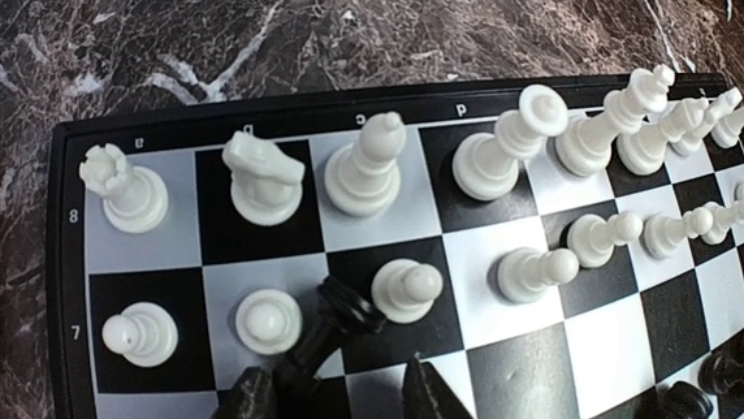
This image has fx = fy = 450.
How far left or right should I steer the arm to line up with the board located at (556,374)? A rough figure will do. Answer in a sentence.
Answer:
The off-center distance of the board located at (556,374) from the gripper centerline is 6 centimeters right.
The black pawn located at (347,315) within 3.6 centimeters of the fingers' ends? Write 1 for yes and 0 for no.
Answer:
1
